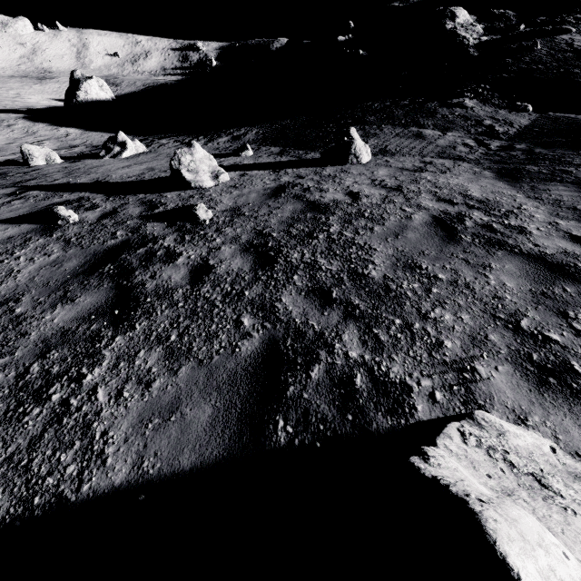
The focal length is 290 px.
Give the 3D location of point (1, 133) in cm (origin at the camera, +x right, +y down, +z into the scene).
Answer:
(-2266, -1227, 2277)

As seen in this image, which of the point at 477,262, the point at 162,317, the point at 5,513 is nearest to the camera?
the point at 5,513

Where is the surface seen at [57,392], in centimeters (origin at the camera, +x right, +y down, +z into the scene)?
(-235, 103, 293)

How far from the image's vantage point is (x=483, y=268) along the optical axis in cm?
395

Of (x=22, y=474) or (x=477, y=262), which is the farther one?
(x=477, y=262)

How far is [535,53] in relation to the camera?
19.5 meters

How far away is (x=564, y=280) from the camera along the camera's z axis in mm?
3627

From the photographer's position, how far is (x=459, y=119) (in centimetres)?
1353

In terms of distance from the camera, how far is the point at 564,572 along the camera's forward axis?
3.14 ft

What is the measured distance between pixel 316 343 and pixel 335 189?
521cm

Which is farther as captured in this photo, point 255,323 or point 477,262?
point 477,262

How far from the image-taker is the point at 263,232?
547 centimetres

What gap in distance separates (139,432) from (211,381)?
727mm

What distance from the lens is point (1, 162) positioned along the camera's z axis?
548 inches

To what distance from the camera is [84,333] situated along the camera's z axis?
3.60m

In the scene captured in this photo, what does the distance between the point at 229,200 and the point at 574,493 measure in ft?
23.5

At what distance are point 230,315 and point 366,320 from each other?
1663 mm

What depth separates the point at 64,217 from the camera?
6543mm

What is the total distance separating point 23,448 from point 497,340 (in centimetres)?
450

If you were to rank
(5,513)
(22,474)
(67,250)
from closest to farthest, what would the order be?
1. (5,513)
2. (22,474)
3. (67,250)

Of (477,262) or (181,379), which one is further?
(477,262)

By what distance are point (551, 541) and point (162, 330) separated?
11.6ft

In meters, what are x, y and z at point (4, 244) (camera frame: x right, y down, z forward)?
(-5.66, -0.91, 5.75)
